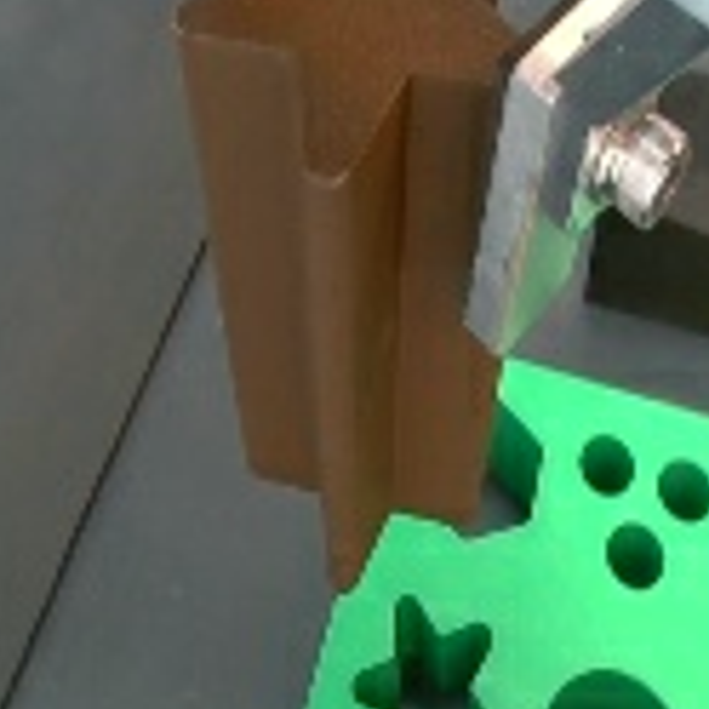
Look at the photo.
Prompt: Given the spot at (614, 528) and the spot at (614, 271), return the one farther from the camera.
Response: the spot at (614, 271)

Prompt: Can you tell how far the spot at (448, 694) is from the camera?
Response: about 15.2 in

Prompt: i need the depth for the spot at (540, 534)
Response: about 14.4 in

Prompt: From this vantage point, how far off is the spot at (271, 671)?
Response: about 15.8 in

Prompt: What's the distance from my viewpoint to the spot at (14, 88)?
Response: about 17.4 in

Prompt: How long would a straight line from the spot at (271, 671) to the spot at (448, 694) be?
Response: about 3.1 in

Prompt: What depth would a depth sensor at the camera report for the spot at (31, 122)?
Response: about 17.5 in

